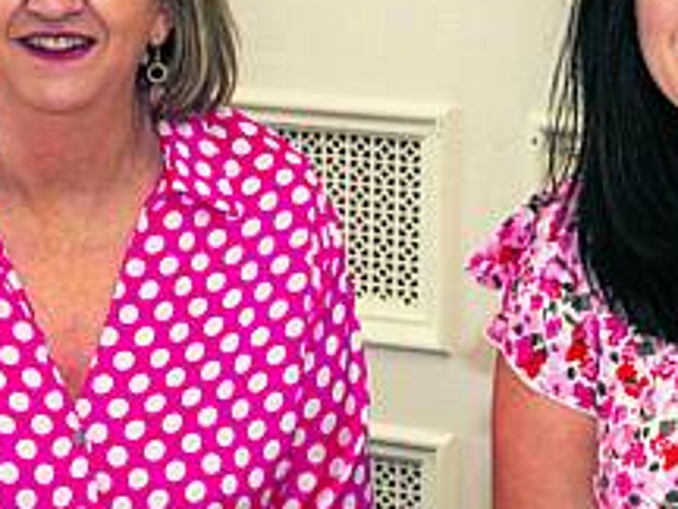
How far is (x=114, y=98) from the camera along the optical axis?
90.3 inches

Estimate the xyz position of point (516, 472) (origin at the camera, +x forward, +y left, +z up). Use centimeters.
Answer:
(224, -14, -18)

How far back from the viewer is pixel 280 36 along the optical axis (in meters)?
3.15

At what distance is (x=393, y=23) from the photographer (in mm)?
3099

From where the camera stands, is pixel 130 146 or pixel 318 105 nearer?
pixel 130 146

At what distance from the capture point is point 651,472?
6.96 feet

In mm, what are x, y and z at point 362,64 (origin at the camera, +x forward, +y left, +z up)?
(3119, -26, 215)

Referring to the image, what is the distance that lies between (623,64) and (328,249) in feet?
1.05

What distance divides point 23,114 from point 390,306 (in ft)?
3.23

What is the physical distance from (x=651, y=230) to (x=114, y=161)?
1.51 ft

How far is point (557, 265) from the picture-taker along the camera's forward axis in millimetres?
2226

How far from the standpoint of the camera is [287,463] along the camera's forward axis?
233 centimetres

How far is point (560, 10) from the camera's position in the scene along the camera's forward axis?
3016 mm

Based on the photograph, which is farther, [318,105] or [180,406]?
[318,105]

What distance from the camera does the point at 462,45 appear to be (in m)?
3.07

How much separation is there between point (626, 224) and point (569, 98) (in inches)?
5.9

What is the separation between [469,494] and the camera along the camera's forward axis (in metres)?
3.20

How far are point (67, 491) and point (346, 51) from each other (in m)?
1.02

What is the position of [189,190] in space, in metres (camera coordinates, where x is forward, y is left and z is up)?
(2.30, 0.13, 0.05)

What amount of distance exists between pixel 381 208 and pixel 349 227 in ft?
0.16

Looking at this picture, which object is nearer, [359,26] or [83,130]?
[83,130]
